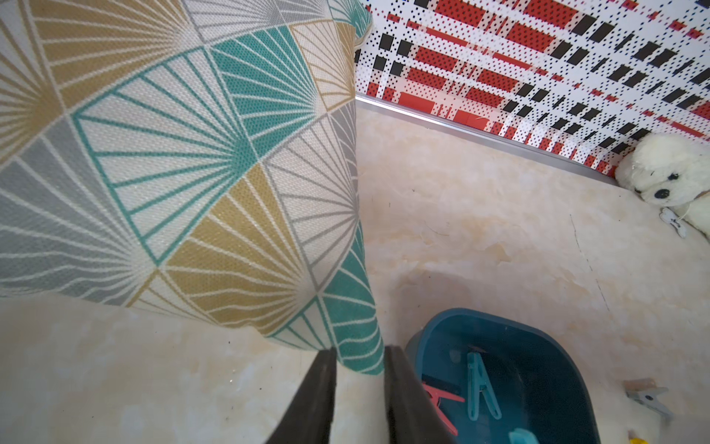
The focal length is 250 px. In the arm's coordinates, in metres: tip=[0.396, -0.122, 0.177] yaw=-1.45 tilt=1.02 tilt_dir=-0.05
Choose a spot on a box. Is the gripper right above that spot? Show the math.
Box: pixel (538, 345)
Where the gripper would land: (312, 368)
Gap right in the image ≈ 0.218 m
Gap up in the image ≈ 0.019 m
Image right, in the arm's axes = (cos(yaw), sin(yaw)) = (cos(-1.45), sin(-1.45)) = (0.121, -0.993)
Image up, in the arm's axes = (-sin(yaw), cos(yaw)) = (0.993, 0.121)
Move = gap right × image right + gap up × image up = 0.218 × (0.121, -0.993) + 0.019 × (0.993, 0.121) = (0.045, -0.214) m
New position = tip + move = (0.396, -0.122) + (0.045, -0.214) = (0.441, -0.336) m
Distance to move = √(0.045² + (-0.214)²) = 0.219 m
Lined up (within 0.02 m)? 0.219 ≥ 0.02, so no
